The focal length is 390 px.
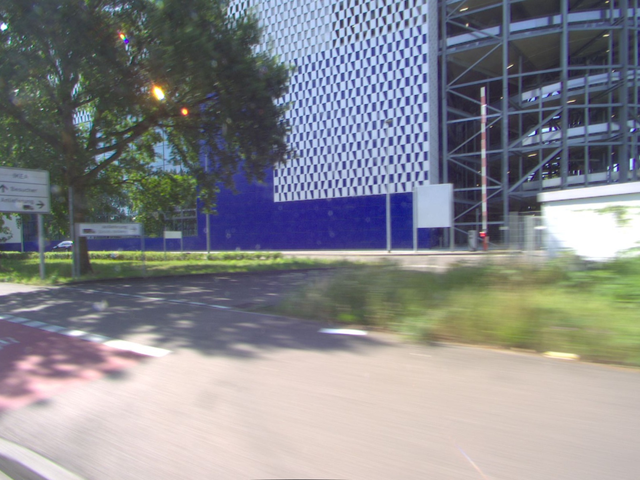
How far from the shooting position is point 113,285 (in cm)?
1166

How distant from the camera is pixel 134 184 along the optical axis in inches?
821

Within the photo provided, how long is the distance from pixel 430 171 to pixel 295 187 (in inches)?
495

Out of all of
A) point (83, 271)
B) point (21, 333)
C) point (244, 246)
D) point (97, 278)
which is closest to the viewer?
point (21, 333)

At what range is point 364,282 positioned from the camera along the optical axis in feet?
21.9

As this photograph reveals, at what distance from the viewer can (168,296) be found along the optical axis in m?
9.05

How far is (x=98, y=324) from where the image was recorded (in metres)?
6.55

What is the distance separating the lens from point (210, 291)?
9913mm

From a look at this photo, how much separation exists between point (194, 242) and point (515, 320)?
4225cm

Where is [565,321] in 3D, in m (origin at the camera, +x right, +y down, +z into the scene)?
(2.74, 0.88, 4.55)

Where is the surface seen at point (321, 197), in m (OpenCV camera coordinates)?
(0.14, -3.76, 36.67)

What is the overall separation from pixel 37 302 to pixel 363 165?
29092 mm

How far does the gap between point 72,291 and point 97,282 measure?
2.33 m

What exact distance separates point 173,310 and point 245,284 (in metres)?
4.08

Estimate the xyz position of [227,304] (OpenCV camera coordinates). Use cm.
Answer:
(-191, 128, 799)

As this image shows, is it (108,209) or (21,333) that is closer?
(21,333)

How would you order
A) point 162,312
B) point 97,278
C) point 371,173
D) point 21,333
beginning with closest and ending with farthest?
point 21,333
point 162,312
point 97,278
point 371,173

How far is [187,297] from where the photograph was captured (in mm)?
9068

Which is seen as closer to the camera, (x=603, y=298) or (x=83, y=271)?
(x=603, y=298)

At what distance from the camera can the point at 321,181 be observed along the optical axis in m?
36.8

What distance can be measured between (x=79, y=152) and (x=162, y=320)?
10221mm

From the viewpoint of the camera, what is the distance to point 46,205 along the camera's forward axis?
12.9 meters

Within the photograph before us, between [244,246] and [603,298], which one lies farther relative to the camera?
[244,246]
